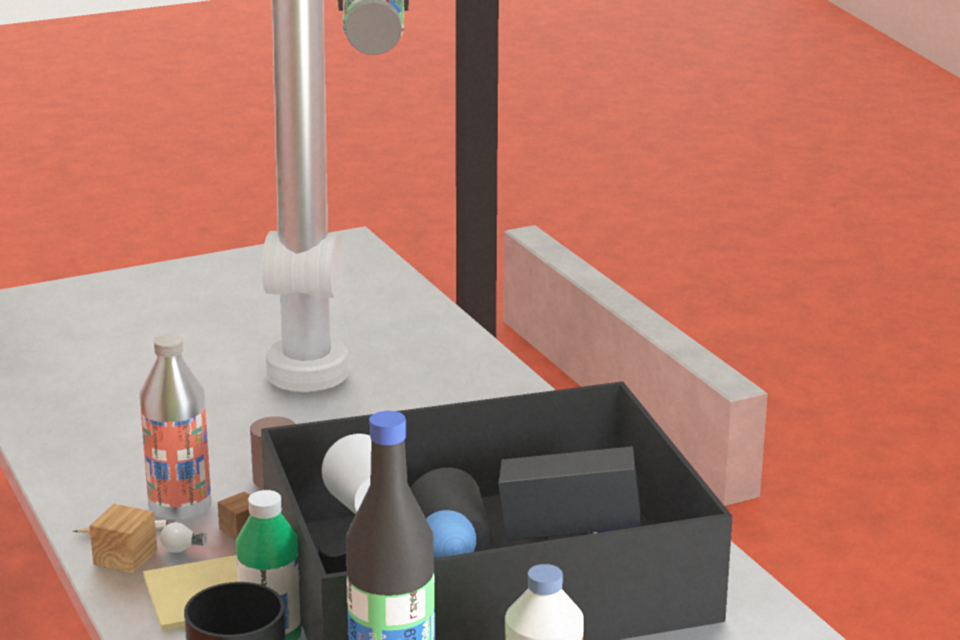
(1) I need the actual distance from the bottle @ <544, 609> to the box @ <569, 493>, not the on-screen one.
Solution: About 0.23 metres
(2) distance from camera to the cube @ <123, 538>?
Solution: About 1.91 metres
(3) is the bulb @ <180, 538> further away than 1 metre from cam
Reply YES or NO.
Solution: YES
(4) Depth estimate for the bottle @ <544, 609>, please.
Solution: About 1.64 metres
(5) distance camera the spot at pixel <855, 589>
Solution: About 3.05 metres
